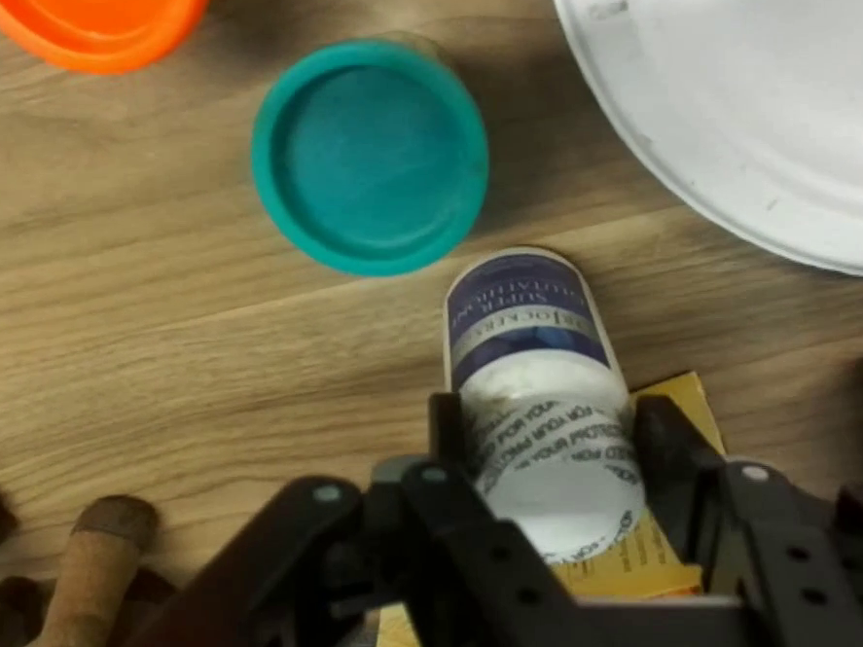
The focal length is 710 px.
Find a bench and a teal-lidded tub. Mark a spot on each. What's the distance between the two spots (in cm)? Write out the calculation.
Bench: at (137, 367), depth ≈ 25.7 cm
Teal-lidded tub: at (371, 157), depth ≈ 15.2 cm
Offset in the image plane ≈ 10.4 cm
Depth offset = 25.7 - 15.2 = 10.5 cm
Straight-line distance = sqrt(offset in the image plane^2 + depth offset^2) = sqrt(10.4^2 + 10.5^2) = 14.8 cm
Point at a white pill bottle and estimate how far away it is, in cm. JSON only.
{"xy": [531, 322], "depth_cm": 17.7}
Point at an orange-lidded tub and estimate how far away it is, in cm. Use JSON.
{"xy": [93, 17], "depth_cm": 14.3}
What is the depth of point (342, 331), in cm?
23.9
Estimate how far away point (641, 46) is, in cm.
17.4
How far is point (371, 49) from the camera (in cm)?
13.7
